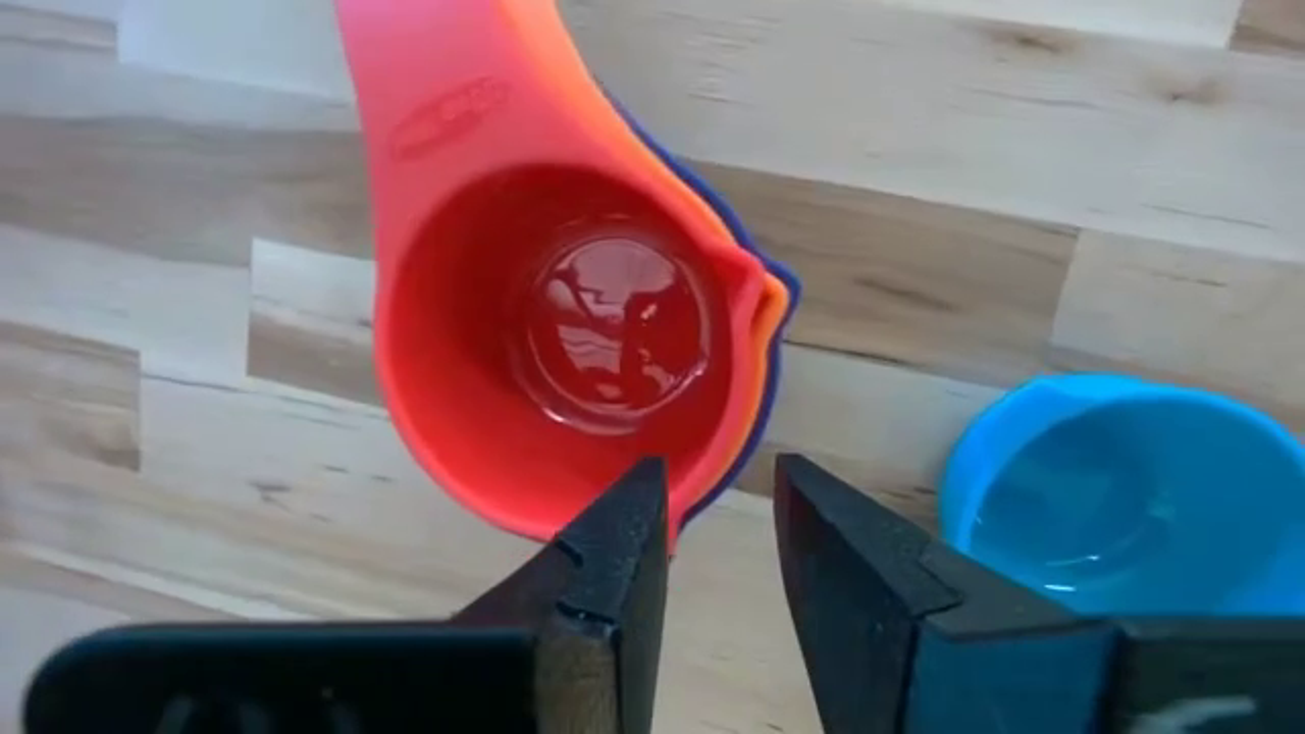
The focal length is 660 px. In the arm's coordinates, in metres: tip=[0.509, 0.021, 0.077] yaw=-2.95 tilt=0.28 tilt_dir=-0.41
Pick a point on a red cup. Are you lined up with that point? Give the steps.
Red cup: pixel (567, 294)
Where the gripper would land: (741, 449)
Gap right in the picture ≈ -0.052 m
Gap up in the picture ≈ 0.024 m
Picture right, in the arm's axes = (cos(yaw), sin(yaw)) = (cos(-2.95), sin(-2.95)) = (-0.982, -0.190)
Picture up, in the arm's axes = (-sin(yaw), cos(yaw)) = (0.190, -0.982)
Move = gap right × picture right + gap up × picture up = -0.052 × (-0.982, -0.190) + 0.024 × (0.190, -0.982) = (0.056, -0.014) m
Target = tip + move = (0.509, 0.021) + (0.056, -0.014) = (0.565, 0.007) m
Distance to move = √(0.056² + (-0.014)²) = 0.058 m
Lined up (within 0.02 m)? 0.058 ≥ 0.02, so no
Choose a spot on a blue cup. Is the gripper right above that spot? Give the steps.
Blue cup: pixel (1122, 492)
Where the gripper would land: (741, 449)
Gap right in the picture ≈ 0.092 m
Gap up in the picture ≈ -0.025 m
Picture right, in the arm's axes = (cos(yaw), sin(yaw)) = (cos(-2.95), sin(-2.95)) = (-0.982, -0.190)
Picture up, in the arm's axes = (-sin(yaw), cos(yaw)) = (0.190, -0.982)
Move = gap right × picture right + gap up × picture up = 0.092 × (-0.982, -0.190) + (-0.025) × (0.190, -0.982) = (-0.095, 0.007) m
Target = tip + move = (0.509, 0.021) + (-0.095, 0.007) = (0.414, 0.028) m
Distance to move = √((-0.095)² + 0.007²) = 0.095 m
Lined up (within 0.02 m)? 0.095 ≥ 0.02, so no
